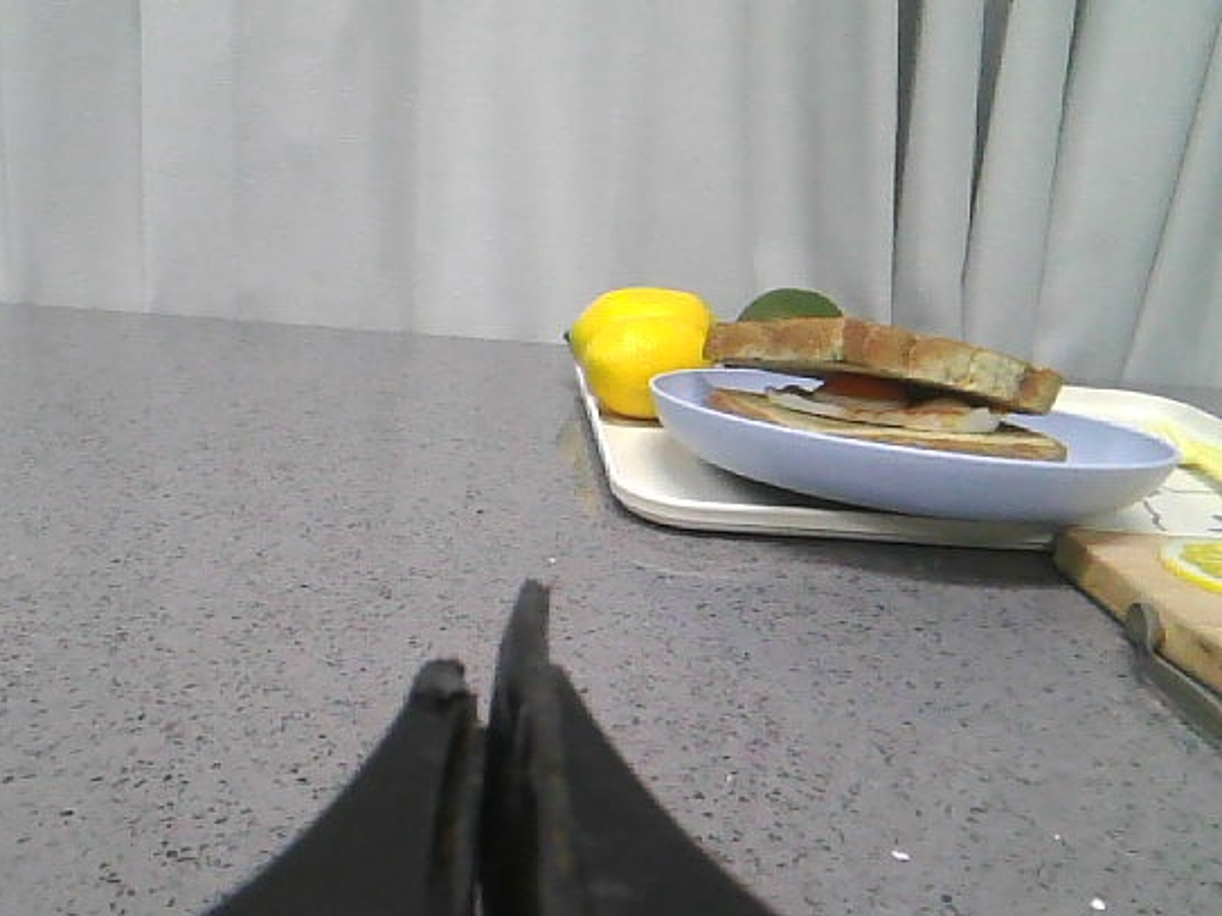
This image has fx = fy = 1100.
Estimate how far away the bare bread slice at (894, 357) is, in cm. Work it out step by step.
Physical span ≈ 15.7 cm
Edges: (713, 327), (1061, 386)
Span in the image = √((1061 − 713)² + (386 − 327)²) = 353 px
Depth = focal length × physical span / span in the image = 1100 × 15.7 / 353 = 48.9 cm
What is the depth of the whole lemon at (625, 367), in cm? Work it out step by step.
Physical span ≈ 5.9 cm
Edges: (583, 367), (696, 367)
Span in the image = 696 − 583 = 113 px
Depth = focal length × physical span / span in the image = 1100 × 5.9 / 113 = 57.4 cm
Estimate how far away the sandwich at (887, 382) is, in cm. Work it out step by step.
Physical span ≈ 15.7 cm
Edges: (705, 355), (1050, 407)
Span in the image = √((1050 − 705)² + (407 − 355)²) = 349 px
Depth = focal length × physical span / span in the image = 1100 × 15.7 / 349 = 49.5 cm
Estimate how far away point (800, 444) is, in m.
0.421
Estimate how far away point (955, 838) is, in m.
0.275
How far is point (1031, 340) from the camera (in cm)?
81.0
